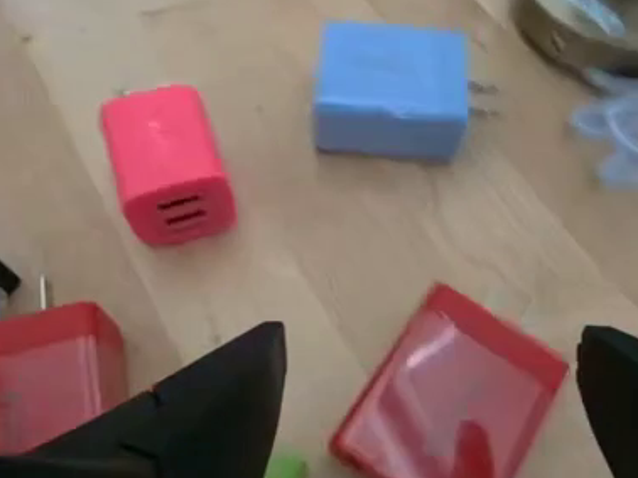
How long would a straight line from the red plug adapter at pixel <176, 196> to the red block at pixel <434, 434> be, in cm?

10.0

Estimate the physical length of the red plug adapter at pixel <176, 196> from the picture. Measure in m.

0.047

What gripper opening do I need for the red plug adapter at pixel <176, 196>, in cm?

3.0

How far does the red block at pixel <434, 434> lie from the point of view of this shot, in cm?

13.8

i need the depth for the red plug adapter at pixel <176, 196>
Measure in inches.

6.4

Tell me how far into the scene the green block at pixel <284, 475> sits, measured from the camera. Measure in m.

0.134

